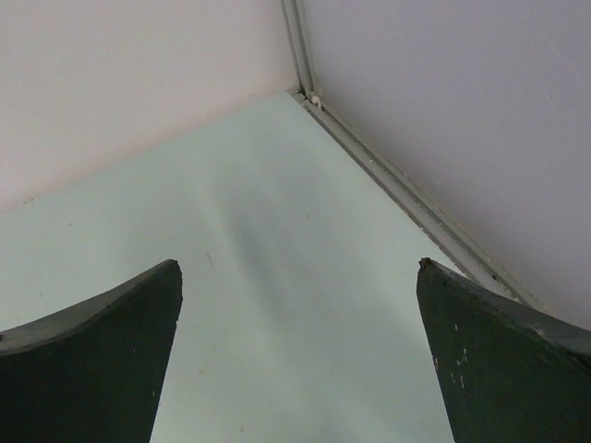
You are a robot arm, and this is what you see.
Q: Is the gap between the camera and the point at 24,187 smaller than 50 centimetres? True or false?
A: False.
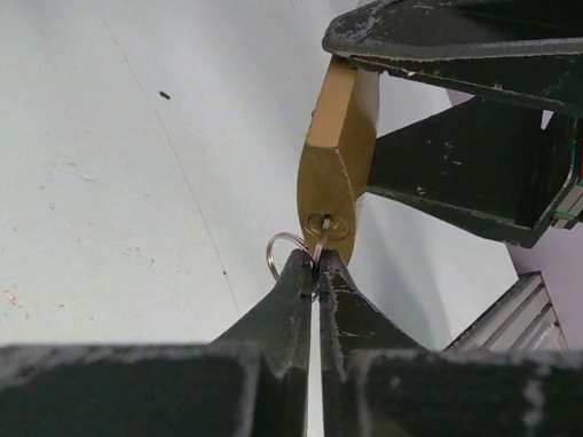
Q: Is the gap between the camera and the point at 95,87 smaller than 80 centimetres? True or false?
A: True.
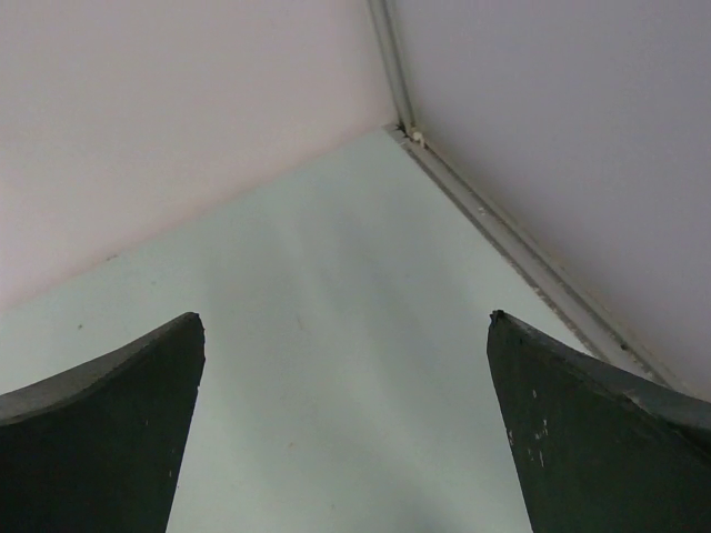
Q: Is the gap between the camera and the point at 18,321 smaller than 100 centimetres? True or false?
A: True.
